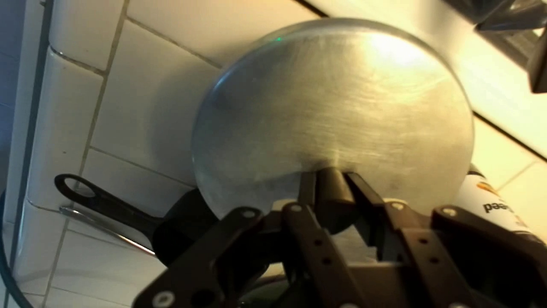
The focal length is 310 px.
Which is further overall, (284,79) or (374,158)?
(374,158)

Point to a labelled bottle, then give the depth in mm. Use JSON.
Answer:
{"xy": [491, 205], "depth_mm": 220}

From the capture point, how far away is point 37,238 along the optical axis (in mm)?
313

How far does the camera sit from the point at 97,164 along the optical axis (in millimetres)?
262

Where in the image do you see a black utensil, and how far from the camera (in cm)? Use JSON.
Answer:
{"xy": [113, 206], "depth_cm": 23.2}

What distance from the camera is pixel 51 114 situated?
9.09 inches

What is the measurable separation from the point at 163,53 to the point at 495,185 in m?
0.300

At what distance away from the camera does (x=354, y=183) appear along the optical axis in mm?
155

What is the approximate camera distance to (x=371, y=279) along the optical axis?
90 millimetres

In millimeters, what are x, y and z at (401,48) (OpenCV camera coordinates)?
(53, -46, 133)

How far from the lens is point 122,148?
25.2cm

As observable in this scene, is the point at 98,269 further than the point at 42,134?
Yes

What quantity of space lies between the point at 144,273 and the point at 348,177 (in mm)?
290

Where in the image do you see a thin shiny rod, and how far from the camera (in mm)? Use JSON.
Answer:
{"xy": [107, 231], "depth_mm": 308}

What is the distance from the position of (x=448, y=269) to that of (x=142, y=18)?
0.674ft

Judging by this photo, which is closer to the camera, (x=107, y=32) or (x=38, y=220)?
(x=107, y=32)

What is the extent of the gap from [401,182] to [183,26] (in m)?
0.161

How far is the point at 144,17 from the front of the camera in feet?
0.638

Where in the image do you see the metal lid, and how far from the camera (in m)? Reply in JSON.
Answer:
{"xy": [337, 107], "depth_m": 0.147}

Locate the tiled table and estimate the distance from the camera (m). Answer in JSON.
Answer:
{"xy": [124, 94], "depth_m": 0.224}

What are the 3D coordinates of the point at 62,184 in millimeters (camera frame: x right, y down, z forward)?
(-153, 20, 225)

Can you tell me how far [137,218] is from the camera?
0.235 metres
